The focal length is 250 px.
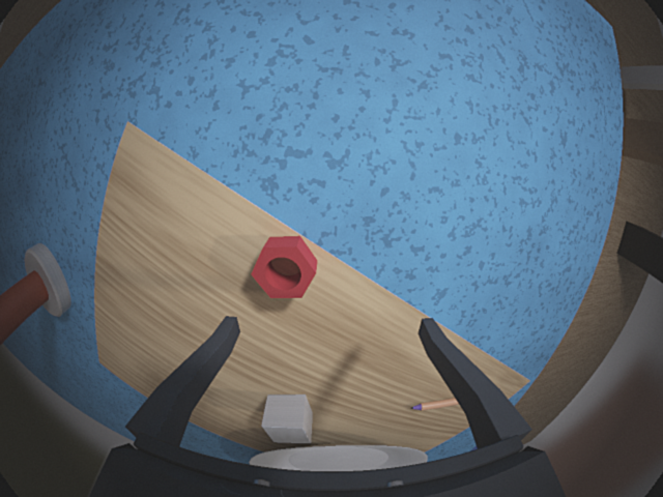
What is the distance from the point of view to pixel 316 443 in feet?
0.830

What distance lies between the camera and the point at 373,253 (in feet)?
0.489

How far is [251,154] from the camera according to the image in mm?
126

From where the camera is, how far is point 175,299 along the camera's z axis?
163 mm

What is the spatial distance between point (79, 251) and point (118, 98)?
0.145m

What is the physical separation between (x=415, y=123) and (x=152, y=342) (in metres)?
0.276

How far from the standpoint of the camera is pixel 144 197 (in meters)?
0.132

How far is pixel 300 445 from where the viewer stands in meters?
0.257

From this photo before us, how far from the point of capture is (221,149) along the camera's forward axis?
0.406 feet

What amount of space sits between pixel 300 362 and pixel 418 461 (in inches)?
11.07

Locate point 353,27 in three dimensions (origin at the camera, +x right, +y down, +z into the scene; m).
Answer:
(0.012, -0.120, 0.097)

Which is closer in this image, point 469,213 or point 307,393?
point 469,213

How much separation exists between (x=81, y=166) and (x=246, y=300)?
0.179m

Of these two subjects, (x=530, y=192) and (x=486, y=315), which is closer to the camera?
(x=530, y=192)

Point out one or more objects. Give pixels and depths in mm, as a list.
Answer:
- block [288, 418]: 178 mm
- nut [278, 280]: 146 mm
- plate [340, 458]: 270 mm
- pen [435, 404]: 210 mm

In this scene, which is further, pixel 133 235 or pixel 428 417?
pixel 428 417

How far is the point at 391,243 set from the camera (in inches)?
5.78

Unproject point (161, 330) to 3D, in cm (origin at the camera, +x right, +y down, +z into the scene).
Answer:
(-15.1, 7.3, 17.6)
